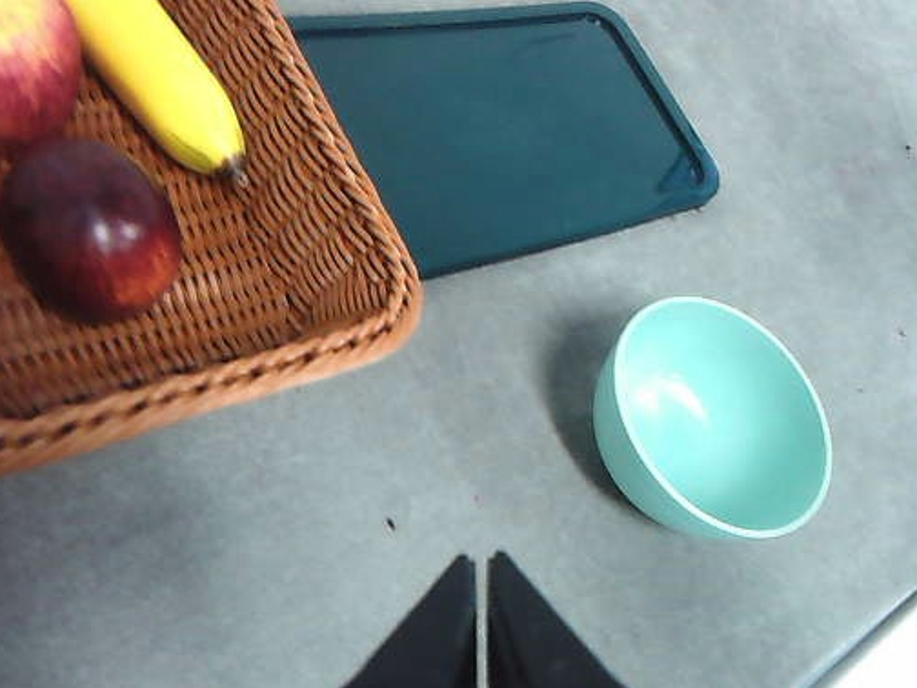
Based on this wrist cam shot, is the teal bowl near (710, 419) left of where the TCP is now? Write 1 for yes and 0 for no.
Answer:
0
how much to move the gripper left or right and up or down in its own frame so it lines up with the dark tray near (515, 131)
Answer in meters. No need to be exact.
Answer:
The sideways and vertical offset from the gripper's axis to the dark tray near (515, 131) is 0.02 m to the right and 0.04 m up.
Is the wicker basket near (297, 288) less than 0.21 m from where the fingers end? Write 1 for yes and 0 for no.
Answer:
0
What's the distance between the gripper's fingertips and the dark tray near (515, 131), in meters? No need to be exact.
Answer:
The gap is 0.40 m.
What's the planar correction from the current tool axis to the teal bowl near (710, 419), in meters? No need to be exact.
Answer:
It's 0.12 m to the right and 0.11 m down in the gripper's frame.
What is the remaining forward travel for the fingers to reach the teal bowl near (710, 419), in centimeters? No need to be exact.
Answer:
31 cm ahead.
